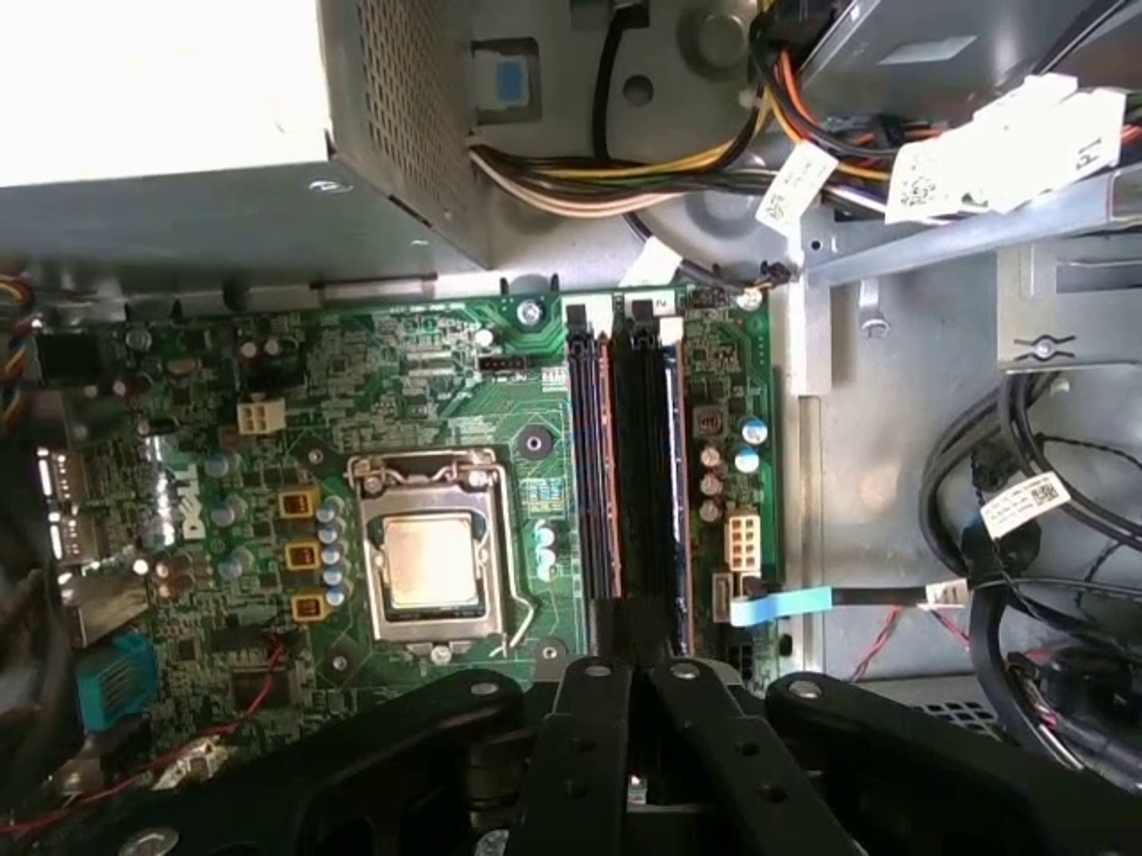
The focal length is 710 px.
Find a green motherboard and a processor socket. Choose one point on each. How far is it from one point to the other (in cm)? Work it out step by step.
Green motherboard: pixel (223, 459), depth ≈ 23.5 cm
Processor socket: pixel (434, 507), depth ≈ 23.7 cm
Gap across the image ≈ 7.2 cm
Depth gap = 23.7 - 23.5 = 0.2 cm
Distance = √(gap across the image² + depth gap²) = √(7.2² + 0.2²) = 7.2 cm
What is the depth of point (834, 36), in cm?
16.2
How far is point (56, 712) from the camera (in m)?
0.193
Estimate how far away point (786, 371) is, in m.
0.242
